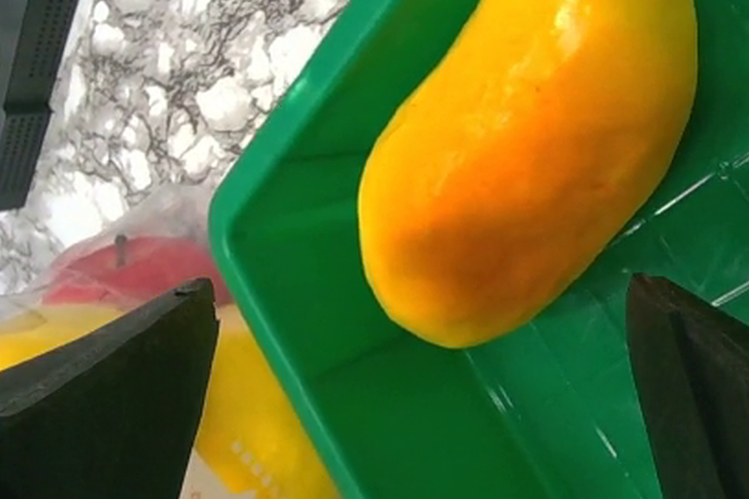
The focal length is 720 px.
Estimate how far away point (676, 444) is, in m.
0.121
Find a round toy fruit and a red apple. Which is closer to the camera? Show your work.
Round toy fruit: pixel (530, 144), depth ≈ 14.8 cm
Red apple: pixel (135, 271), depth ≈ 29.7 cm
Depths: 14.8 < 29.7
Closer to the camera: round toy fruit
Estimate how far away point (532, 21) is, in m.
0.143
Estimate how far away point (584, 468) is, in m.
0.221
